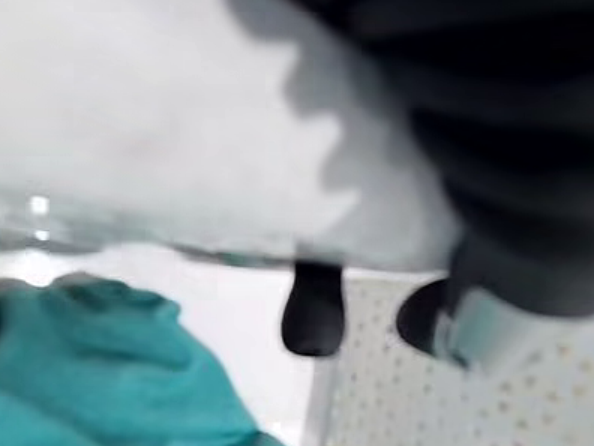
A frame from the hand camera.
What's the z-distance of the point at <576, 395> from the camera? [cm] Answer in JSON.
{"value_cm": 17.5}
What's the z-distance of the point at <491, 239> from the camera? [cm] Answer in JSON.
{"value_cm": 6.3}
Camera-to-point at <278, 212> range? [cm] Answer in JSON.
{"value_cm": 6.3}
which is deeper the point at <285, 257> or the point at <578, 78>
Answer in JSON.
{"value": "point at <285, 257>"}
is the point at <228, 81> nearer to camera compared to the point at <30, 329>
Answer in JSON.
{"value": true}
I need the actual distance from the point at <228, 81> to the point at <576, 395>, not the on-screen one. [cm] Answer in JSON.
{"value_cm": 19.1}
